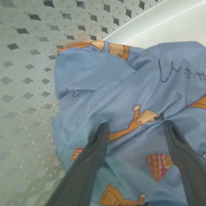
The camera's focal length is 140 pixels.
Question: Estimate the depth separation of point (101, 46) relative to the clothes at pixel (181, 85). (in meters)
Answer: 0.026

Question: Depth estimate for point (159, 122), please. (in meters)
Answer: 0.079

Question: How far from the camera would you say point (118, 95) is? (in meters)
Answer: 0.085

